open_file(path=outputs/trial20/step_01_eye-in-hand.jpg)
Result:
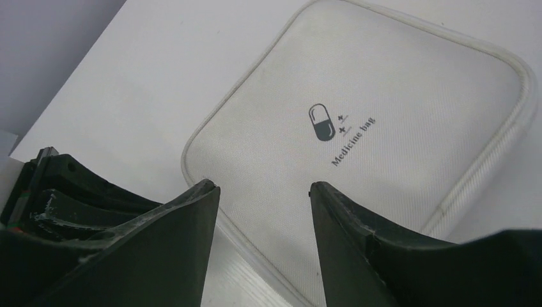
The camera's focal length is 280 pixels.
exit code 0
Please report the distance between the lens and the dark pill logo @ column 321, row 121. About 243 mm.
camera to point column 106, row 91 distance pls About 488 mm.
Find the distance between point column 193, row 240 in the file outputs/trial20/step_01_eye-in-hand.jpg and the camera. About 103 mm.
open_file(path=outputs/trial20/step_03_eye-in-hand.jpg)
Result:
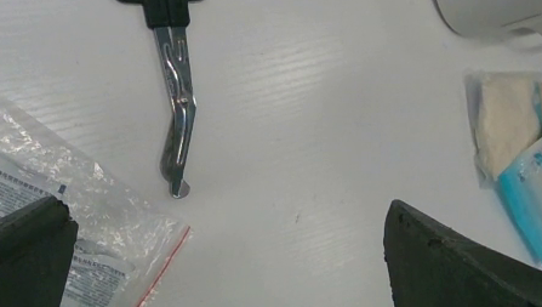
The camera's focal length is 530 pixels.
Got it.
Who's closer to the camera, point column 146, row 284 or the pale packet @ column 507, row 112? Point column 146, row 284.
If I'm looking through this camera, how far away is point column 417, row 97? About 396 mm.
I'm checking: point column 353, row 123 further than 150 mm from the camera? Yep.
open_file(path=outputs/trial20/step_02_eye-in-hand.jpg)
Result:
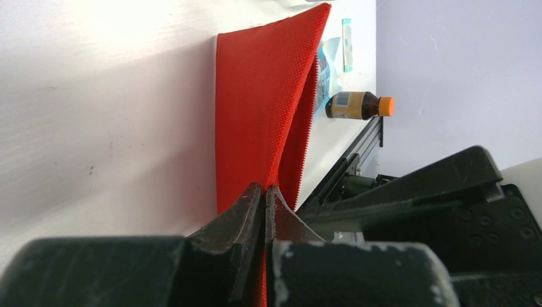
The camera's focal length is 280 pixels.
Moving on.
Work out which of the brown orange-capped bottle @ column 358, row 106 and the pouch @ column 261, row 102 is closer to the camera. The pouch.
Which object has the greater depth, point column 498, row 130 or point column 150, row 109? Point column 498, row 130.
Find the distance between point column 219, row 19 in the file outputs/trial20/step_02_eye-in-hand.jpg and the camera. About 238 mm.
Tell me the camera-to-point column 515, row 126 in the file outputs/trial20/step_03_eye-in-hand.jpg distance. About 432 mm.
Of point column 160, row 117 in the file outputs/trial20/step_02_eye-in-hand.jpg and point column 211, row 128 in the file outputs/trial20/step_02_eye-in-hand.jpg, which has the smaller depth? Point column 160, row 117 in the file outputs/trial20/step_02_eye-in-hand.jpg.
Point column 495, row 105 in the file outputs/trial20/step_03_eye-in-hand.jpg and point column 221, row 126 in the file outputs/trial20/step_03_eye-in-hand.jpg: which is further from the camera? Point column 495, row 105 in the file outputs/trial20/step_03_eye-in-hand.jpg.
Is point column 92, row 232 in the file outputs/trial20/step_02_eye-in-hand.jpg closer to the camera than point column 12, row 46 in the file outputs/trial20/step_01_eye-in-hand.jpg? Yep.
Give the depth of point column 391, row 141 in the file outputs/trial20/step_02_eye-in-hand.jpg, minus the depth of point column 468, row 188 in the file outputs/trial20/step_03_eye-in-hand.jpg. 354 mm.
